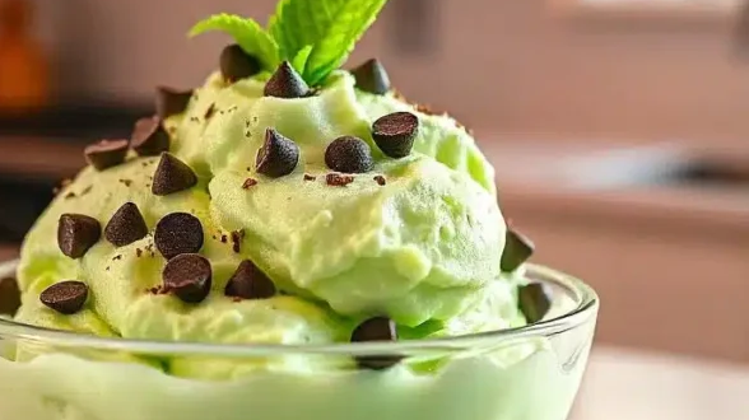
> From end to end, how long is the scoop of mint ice cream at pixel (291, 228)?
My estimate is 9.3cm.
> Between the green mint garnish at pixel (319, 13) and the bowl rim at pixel (266, 351), how far is it?
That's roughly 10.2cm.
